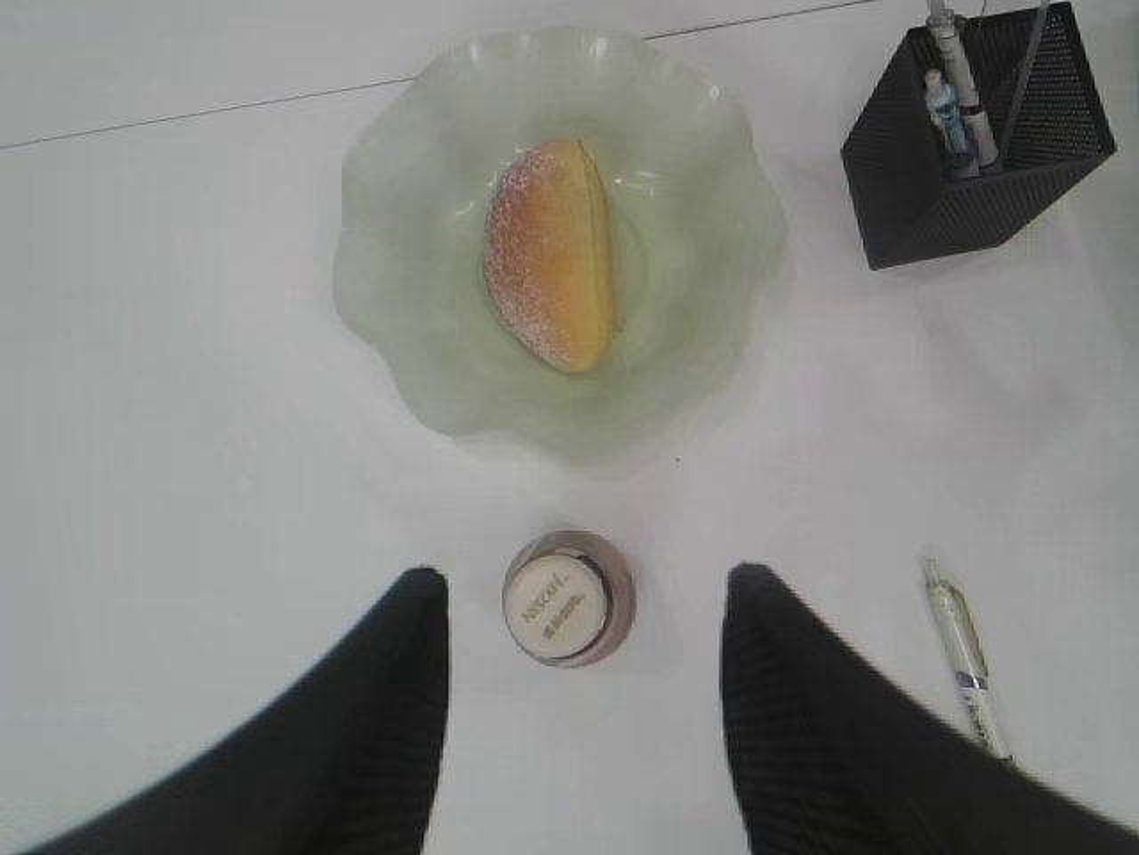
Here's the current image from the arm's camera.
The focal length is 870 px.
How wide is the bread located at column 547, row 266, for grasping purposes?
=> It measures about 0.060 m.
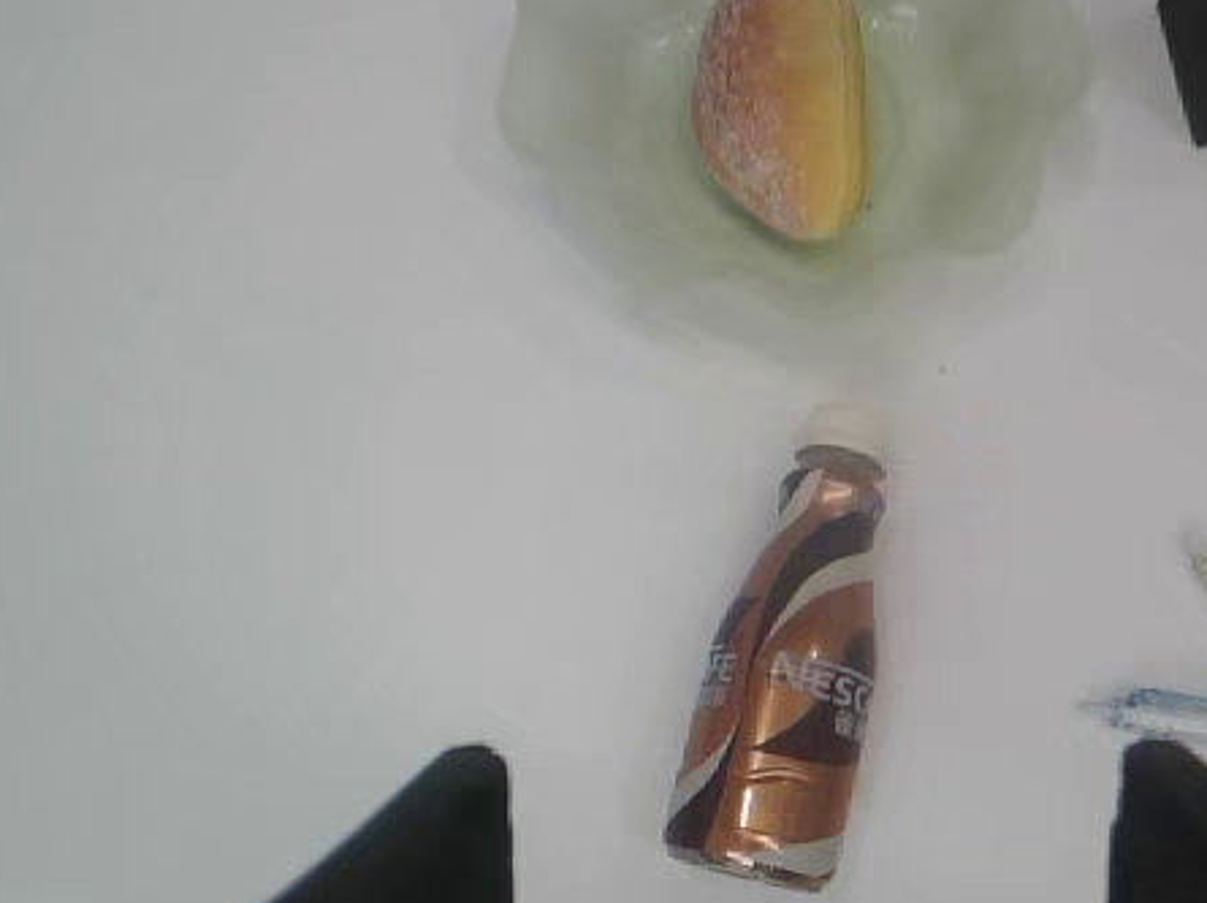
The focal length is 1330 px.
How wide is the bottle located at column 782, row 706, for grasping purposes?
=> It measures about 0.051 m.
